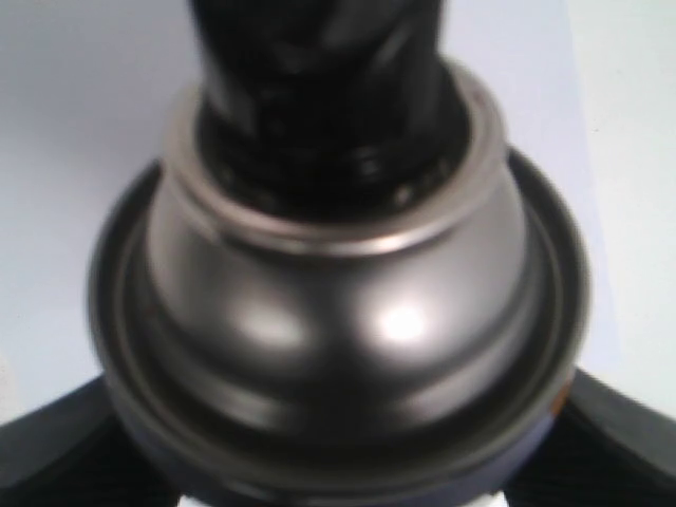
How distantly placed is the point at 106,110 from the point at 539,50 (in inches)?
5.94

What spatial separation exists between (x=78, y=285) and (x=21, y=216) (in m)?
0.027

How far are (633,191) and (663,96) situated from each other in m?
0.039

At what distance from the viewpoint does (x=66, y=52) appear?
0.158 meters

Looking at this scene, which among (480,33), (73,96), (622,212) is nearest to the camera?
(73,96)

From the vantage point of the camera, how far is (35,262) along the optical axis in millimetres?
163

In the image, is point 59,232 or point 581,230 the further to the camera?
point 581,230

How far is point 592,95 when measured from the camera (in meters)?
0.199

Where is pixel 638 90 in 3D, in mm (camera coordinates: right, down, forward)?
(116, -55, 203)

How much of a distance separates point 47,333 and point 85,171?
5.2cm

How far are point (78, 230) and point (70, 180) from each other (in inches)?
0.62

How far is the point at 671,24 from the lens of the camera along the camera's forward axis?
20.3 centimetres

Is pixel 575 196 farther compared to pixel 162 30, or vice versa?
pixel 575 196

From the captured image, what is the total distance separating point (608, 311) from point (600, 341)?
13 millimetres

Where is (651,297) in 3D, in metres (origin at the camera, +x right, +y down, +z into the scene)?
(0.129, 0.026, 0.216)

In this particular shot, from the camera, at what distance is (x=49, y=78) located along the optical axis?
0.157 metres

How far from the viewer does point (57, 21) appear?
0.512 feet

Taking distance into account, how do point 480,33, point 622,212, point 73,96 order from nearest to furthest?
point 73,96 → point 480,33 → point 622,212

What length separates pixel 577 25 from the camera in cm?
19.4

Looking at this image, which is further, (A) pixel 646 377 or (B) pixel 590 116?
(A) pixel 646 377

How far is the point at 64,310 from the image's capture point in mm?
166

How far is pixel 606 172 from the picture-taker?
0.204 metres

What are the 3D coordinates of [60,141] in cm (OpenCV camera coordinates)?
(-8.4, -2.8, 16.0)
